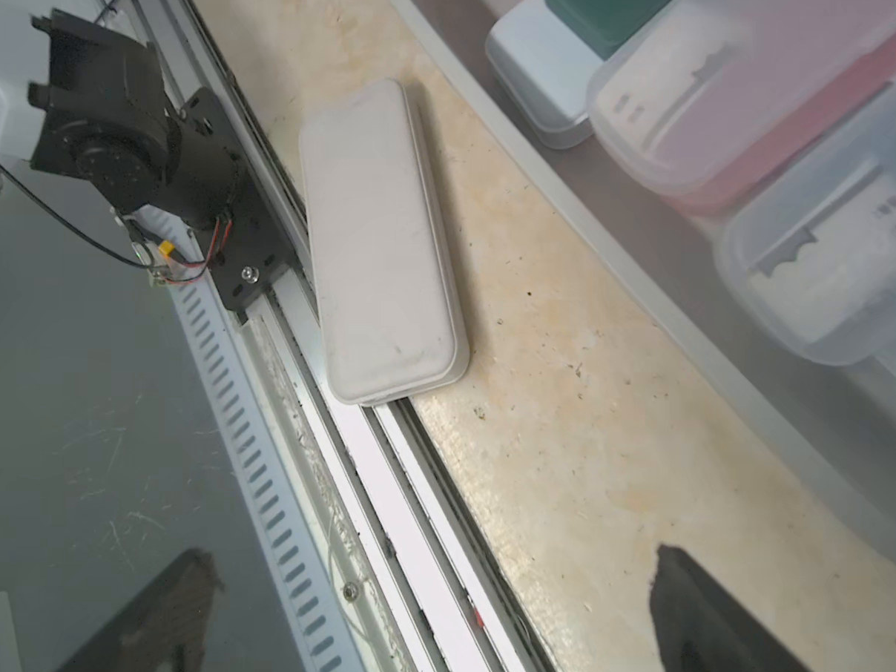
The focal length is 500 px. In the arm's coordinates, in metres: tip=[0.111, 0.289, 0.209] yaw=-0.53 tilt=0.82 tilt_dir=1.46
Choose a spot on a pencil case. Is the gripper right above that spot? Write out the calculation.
Pencil case: pixel (386, 242)
Where the gripper would land: (584, 467)
Gap right in the picture ≈ -0.111 m
Gap up in the picture ≈ 0.124 m
Picture right, in the arm's axes = (cos(yaw), sin(yaw)) = (cos(-0.53), sin(-0.53)) = (0.863, -0.506)
Picture up, in the arm's axes = (-sin(yaw), cos(yaw)) = (0.506, 0.863)
Move = gap right × picture right + gap up × picture up = -0.111 × (0.863, -0.506) + 0.124 × (0.506, 0.863) = (-0.033, 0.163) m
Target = tip + move = (0.111, 0.289) + (-0.033, 0.163) = (0.078, 0.452) m
Distance to move = √((-0.033)² + 0.163²) = 0.166 m
Lined up (within 0.02 m)? 0.166 ≥ 0.02, so no
